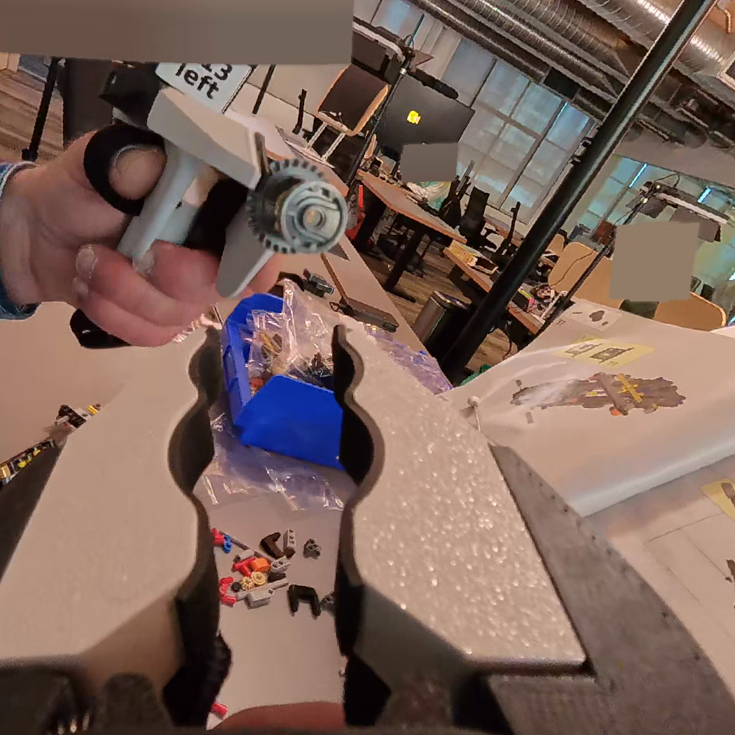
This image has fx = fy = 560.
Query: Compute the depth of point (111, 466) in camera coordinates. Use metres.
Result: 0.082 m
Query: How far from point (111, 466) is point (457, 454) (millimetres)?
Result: 56 mm
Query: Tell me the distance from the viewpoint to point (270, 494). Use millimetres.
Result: 550 mm
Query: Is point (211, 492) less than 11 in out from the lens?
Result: No
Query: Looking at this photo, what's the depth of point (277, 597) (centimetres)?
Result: 44.7 cm
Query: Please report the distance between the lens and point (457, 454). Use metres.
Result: 0.095 m
